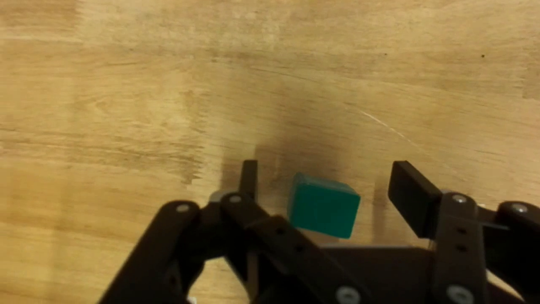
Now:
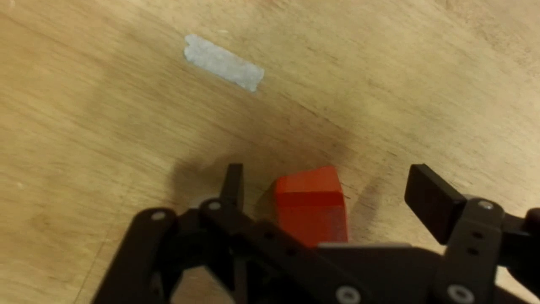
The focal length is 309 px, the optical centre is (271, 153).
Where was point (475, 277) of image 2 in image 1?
on the gripper
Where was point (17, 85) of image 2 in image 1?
out of view
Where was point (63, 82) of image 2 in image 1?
out of view
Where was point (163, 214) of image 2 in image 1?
on the gripper
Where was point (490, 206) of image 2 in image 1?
on the gripper
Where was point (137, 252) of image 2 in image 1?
on the gripper
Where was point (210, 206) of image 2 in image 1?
on the gripper
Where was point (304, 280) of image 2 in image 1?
on the gripper
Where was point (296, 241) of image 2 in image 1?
on the gripper
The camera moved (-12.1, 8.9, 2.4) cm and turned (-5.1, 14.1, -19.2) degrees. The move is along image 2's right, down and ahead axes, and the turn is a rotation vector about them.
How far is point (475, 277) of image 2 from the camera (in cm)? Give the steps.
Match in image 1: it moves with the camera, so can't triangulate
Depth by eye ≈ 7.3 cm
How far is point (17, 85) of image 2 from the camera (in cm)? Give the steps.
Match in image 1: out of view, so can't triangulate
Depth by eye ≈ 14.5 cm
